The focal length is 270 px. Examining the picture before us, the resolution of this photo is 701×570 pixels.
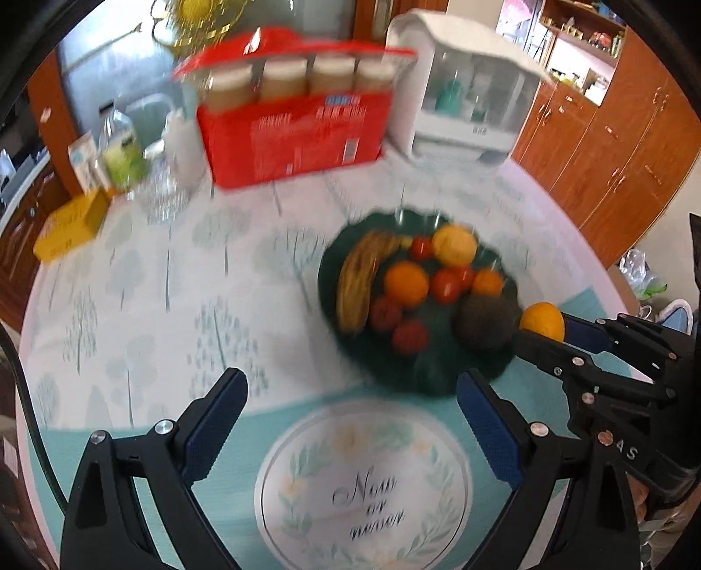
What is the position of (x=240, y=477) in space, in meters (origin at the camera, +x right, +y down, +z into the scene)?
(-0.098, 0.162, 0.188)

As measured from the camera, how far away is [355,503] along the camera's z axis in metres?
0.187

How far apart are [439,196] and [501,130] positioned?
20.2 cm

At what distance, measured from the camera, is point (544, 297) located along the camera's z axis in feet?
1.060

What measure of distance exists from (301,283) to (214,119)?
0.234 meters

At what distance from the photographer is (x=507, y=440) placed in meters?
0.065

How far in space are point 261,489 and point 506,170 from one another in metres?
0.721

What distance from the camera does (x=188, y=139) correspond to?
322 mm

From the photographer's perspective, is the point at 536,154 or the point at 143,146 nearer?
the point at 143,146

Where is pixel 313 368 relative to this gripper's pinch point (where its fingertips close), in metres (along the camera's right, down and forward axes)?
(-0.034, 0.034, 0.119)

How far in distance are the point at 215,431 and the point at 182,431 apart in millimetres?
15

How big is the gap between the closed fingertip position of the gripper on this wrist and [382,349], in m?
0.130

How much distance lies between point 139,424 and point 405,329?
293mm

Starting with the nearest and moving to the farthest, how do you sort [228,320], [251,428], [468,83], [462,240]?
[251,428] < [228,320] < [462,240] < [468,83]

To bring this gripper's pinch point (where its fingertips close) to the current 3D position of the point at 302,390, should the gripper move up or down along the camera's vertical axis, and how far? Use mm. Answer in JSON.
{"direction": "down", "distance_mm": 52}

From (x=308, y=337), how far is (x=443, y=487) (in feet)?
0.665

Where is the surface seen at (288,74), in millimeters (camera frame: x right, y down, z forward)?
(-74, -269, 238)

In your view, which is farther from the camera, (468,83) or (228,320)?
(468,83)

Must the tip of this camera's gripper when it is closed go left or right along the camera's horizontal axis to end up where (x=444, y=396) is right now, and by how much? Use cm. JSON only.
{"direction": "right", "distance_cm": 8.7}

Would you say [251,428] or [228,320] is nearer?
[251,428]

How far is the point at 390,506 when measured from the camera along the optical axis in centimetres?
18.7

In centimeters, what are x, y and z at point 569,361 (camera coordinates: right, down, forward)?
(11.2, 3.2, 9.9)

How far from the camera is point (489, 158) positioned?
0.454 m

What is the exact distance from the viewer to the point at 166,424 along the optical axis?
2.60 inches

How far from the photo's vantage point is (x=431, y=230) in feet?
1.094

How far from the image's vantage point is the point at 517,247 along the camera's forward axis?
367mm

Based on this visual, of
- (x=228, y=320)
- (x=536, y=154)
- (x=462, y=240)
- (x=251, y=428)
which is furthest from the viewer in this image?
(x=536, y=154)
